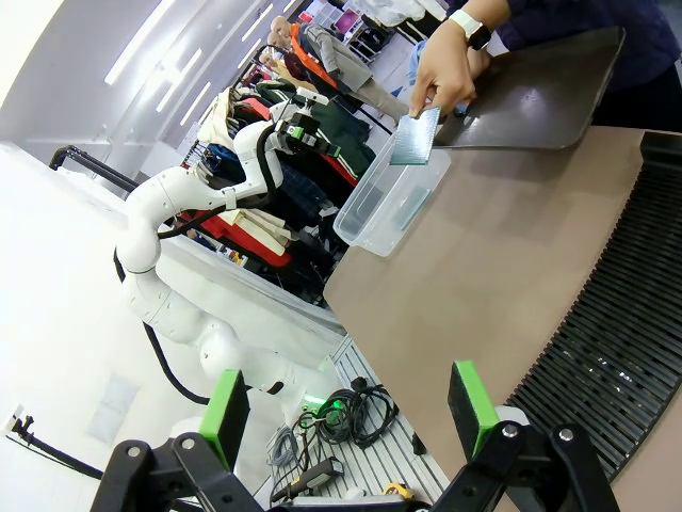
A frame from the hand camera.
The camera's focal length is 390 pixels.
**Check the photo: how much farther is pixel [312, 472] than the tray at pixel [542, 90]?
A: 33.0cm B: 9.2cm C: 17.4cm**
A

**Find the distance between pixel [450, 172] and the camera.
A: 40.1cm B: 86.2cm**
B

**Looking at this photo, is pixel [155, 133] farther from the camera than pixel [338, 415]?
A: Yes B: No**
A

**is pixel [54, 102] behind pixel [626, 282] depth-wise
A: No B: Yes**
B

